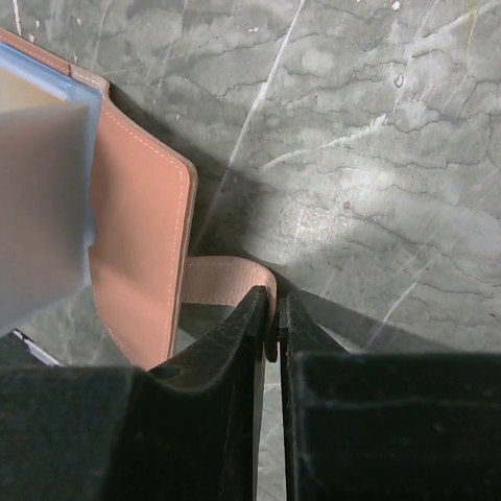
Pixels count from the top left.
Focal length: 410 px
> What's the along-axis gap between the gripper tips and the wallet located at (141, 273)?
0.8 cm.
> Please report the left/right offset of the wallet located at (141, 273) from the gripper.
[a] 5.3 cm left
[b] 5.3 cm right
a
